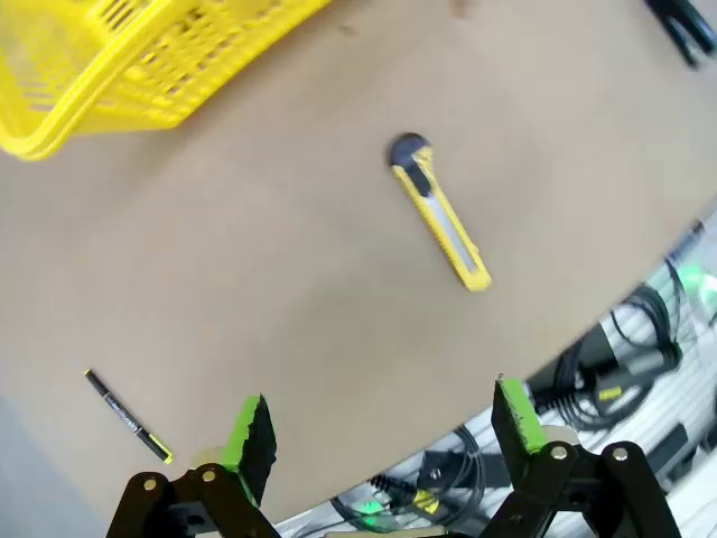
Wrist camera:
(1) Which one's nearer, the point at (655, 480) or the point at (16, 221)?
Solution: The point at (655, 480), it seems.
(2) How far from the camera would you say the point at (409, 314) is? I need it in cm.
Solution: Its depth is about 35.5 centimeters.
(3) depth from camera for the point at (50, 176)
I need it in cm.
Solution: Looks like 32.9 centimeters.
(4) Distance of the point at (124, 202) from the lens? I need it in cm.
Solution: Somewhere near 33.5 centimeters.
